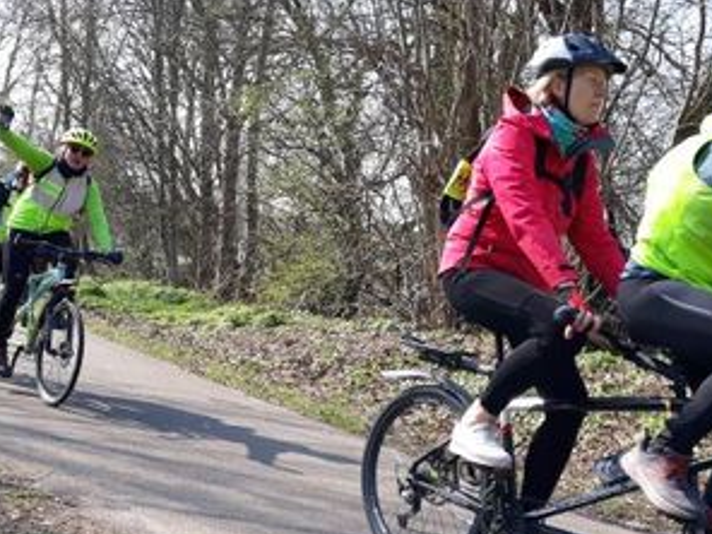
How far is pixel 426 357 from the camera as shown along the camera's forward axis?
218 inches

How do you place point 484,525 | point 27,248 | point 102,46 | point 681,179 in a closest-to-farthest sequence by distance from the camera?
1. point 681,179
2. point 484,525
3. point 27,248
4. point 102,46

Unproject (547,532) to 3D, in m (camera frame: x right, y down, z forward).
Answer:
(0.78, 1.09, 5.14)

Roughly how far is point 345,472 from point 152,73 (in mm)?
20577

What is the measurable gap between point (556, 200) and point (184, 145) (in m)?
22.8

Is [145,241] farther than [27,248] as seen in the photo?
Yes

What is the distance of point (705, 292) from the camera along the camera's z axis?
436cm

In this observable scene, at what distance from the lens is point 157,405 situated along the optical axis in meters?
9.97

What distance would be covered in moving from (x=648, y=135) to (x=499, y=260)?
398 inches

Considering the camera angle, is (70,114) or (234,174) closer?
(234,174)

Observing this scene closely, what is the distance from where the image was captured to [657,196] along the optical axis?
15.0 feet

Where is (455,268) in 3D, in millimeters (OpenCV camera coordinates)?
(409, 6, 5221)

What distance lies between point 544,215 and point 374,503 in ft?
5.86

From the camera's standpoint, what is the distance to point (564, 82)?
4.94m

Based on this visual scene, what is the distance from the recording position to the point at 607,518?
7.02m

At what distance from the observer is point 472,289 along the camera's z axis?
514 centimetres

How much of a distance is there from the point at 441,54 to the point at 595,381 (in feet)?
17.7

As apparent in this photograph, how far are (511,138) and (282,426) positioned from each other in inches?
199

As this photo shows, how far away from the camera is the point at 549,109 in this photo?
16.4ft

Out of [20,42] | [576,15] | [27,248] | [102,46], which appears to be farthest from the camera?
[20,42]

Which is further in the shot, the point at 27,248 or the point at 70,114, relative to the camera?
the point at 70,114

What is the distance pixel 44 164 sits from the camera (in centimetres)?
1040

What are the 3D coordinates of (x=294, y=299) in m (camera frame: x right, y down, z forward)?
(-0.98, 0.52, 20.30)
